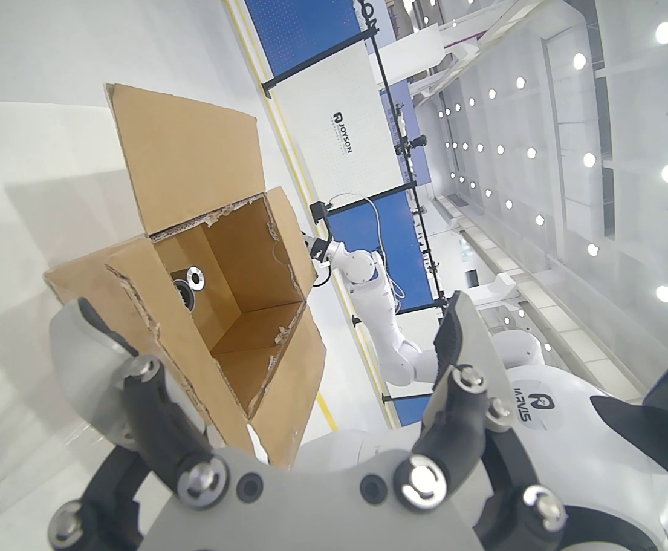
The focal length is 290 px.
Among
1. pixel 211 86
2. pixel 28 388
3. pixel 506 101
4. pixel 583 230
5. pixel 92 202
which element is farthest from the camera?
pixel 506 101

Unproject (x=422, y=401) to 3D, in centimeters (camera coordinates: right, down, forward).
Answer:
(117.4, 166.8, 382.6)

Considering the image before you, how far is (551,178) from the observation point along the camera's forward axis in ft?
17.942

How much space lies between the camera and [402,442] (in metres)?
0.545

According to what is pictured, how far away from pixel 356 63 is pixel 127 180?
2.869m

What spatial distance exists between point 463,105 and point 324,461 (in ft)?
27.862

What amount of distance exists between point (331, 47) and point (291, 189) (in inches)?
51.55

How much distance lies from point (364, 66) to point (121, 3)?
1948mm

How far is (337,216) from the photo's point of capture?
3338mm

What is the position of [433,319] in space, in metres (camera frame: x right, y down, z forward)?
(1.278, 0.567, 3.781)

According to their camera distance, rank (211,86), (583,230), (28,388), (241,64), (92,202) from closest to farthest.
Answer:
(28,388)
(92,202)
(211,86)
(241,64)
(583,230)

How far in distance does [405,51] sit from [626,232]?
174.22 inches

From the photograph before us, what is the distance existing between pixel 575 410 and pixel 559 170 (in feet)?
21.021

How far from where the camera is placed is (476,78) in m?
6.528

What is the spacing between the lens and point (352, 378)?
10.851 feet

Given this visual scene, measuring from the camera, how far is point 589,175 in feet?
15.534

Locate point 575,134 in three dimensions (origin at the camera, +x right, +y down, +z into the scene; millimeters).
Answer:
(3913, -2284, 4743)

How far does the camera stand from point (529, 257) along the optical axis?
6.460 metres

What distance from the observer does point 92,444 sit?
278mm

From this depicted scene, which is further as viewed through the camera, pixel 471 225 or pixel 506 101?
pixel 471 225

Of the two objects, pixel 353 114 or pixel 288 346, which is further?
pixel 353 114

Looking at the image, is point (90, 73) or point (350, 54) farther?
point (350, 54)

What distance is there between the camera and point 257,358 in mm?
432
